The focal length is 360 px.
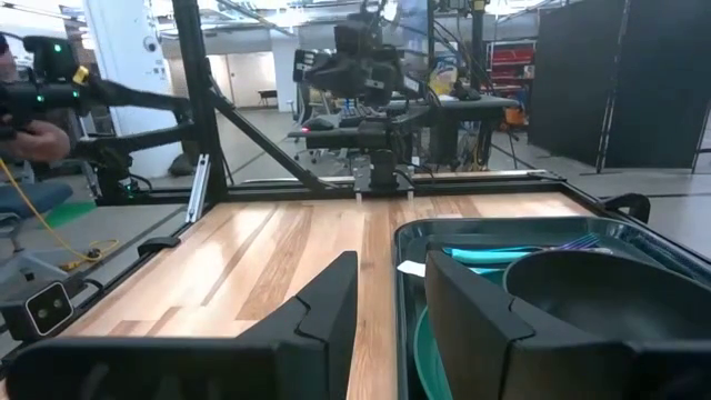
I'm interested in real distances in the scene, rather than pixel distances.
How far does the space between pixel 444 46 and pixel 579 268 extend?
4.379 feet

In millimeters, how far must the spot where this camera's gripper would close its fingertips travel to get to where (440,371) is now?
223

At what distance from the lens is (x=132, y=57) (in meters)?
3.571

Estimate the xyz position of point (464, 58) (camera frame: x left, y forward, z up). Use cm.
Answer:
(-44.0, 146.2, 58.5)

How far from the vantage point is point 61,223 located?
9.811 ft

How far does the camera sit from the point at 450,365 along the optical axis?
0.279 ft

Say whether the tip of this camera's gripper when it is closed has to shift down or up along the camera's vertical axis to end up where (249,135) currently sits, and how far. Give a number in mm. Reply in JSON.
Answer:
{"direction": "up", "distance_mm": 155}

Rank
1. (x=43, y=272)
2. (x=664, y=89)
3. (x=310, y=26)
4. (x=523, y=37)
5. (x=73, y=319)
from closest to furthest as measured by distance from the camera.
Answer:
1. (x=73, y=319)
2. (x=43, y=272)
3. (x=664, y=89)
4. (x=310, y=26)
5. (x=523, y=37)

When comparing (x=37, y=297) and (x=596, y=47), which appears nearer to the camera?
(x=37, y=297)

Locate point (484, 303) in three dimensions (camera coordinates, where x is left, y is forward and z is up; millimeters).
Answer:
(-25, 71, -20)

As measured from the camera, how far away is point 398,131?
0.735 meters

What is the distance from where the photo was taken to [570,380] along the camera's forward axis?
45mm

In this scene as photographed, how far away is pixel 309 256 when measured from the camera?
53.3 centimetres

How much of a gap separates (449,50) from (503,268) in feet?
4.026

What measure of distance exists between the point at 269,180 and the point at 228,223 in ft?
0.695

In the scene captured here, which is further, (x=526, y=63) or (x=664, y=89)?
(x=526, y=63)

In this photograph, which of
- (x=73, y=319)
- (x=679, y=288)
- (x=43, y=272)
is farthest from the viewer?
(x=43, y=272)

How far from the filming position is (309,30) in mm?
4334

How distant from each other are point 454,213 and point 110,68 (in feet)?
13.576

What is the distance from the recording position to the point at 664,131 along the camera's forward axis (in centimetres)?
353.4

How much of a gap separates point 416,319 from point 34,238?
3.078m

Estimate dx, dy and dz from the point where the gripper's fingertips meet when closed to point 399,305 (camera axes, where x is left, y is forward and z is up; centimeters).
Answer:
(-3.4, 26.6, -8.9)

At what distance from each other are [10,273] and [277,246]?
2.462m

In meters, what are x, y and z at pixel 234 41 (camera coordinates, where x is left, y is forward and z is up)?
(1.469, 4.324, 1.934)

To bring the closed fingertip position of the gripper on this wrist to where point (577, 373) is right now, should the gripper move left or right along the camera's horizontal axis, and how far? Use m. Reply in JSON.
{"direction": "right", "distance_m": 0.016}

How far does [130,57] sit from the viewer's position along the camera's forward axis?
3.566 m

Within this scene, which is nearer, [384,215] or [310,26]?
[384,215]
